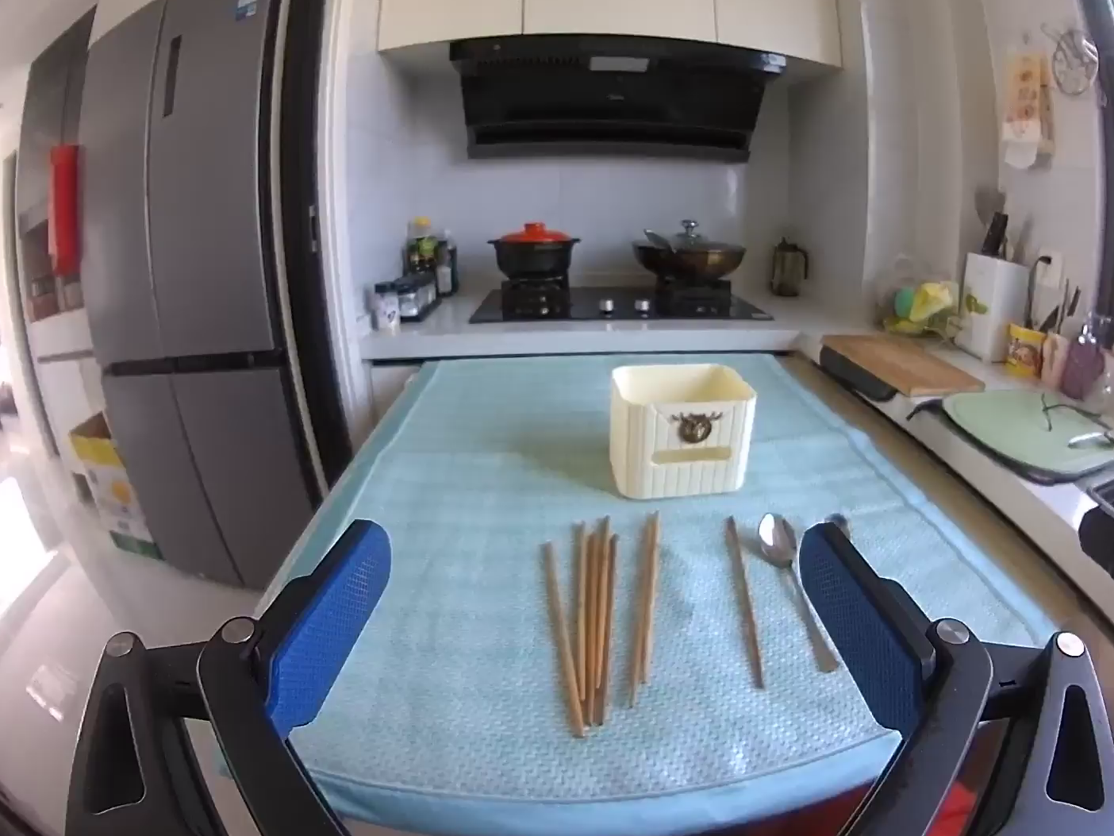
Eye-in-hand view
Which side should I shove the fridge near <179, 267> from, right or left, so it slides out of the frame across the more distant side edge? left
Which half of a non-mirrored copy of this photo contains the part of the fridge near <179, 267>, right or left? left
